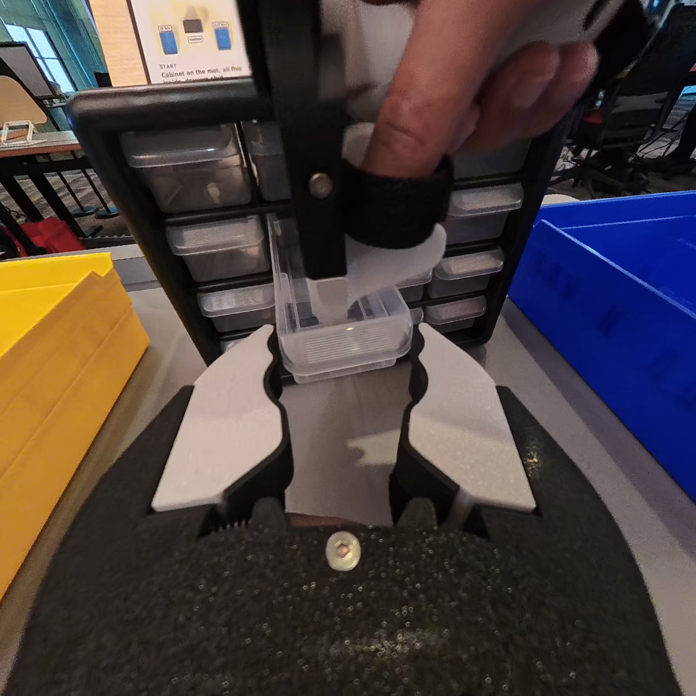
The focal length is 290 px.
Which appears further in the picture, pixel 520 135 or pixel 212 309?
pixel 212 309

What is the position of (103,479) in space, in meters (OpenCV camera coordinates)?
(-0.053, 0.029, 0.064)

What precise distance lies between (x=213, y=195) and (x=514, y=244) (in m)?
0.21

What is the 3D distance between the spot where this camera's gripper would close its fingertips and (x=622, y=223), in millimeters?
373

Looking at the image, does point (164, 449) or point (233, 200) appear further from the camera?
point (233, 200)

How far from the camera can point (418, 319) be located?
259 mm

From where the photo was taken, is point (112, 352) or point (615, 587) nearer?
point (615, 587)

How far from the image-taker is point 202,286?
20.4 cm

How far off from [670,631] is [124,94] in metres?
0.37

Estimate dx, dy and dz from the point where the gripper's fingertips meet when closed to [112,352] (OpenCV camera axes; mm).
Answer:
(-216, 14, 127)

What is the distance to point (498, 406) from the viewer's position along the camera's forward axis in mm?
82

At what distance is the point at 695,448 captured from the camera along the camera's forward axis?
181 millimetres

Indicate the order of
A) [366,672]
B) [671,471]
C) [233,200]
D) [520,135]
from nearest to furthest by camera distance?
1. [366,672]
2. [520,135]
3. [233,200]
4. [671,471]

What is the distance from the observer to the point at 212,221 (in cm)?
17.8

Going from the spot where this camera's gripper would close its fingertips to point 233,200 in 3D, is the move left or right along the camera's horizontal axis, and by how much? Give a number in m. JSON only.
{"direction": "left", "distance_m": 0.067}

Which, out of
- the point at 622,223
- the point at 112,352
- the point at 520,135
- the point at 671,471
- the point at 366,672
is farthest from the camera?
the point at 622,223

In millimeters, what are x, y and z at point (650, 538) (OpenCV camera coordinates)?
(184, 115, 177)

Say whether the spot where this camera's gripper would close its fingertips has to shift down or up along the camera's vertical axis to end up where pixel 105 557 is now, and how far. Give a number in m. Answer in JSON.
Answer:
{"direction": "down", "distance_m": 0.047}

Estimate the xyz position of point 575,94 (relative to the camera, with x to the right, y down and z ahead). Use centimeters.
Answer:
(7.2, -8.0, 9.3)

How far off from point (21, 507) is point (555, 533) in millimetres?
283

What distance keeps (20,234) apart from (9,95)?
73.04 inches

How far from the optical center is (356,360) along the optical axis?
119 mm

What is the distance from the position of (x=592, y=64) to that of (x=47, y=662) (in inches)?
7.34

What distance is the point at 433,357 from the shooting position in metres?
0.10

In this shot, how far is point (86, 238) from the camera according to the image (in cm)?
225.6

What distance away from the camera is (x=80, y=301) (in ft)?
0.77

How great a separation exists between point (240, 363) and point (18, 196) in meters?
3.14
